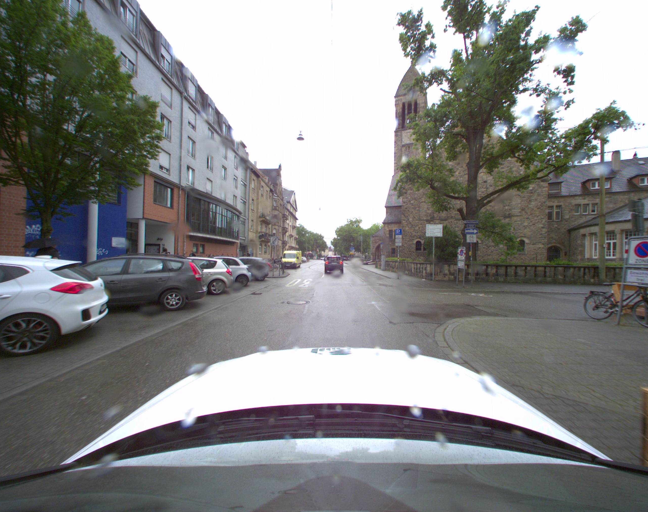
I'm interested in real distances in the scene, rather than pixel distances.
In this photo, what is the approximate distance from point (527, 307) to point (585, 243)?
28.5 m

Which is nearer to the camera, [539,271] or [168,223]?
[539,271]

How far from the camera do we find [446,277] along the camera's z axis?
15.4 meters

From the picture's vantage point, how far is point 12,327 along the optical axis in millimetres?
3724

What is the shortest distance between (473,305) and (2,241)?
18708 mm

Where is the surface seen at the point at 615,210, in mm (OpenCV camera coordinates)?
(29589, -4530, 24339)

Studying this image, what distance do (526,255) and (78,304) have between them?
36.9m

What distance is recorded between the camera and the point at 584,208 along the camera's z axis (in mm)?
31567

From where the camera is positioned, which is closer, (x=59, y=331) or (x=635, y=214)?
(x=59, y=331)

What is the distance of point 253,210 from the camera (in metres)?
42.3

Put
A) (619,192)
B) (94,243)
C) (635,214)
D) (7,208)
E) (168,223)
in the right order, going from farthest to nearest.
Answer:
(619,192) → (168,223) → (94,243) → (7,208) → (635,214)

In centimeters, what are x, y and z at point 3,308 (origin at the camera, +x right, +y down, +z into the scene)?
(-470, 76, 365)

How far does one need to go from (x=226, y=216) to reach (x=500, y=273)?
27.7m

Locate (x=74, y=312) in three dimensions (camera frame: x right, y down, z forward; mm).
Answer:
(-4102, 920, 4082)

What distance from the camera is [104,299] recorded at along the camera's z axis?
4865mm

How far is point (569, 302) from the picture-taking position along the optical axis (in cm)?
874

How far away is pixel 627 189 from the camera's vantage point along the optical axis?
26246mm

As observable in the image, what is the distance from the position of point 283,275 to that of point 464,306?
13.9 meters

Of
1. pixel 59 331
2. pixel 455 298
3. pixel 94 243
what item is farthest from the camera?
pixel 94 243

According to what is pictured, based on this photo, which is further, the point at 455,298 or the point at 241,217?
the point at 241,217

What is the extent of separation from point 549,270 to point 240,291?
60.3ft

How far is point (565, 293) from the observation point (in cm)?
1164

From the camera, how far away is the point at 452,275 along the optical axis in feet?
50.4
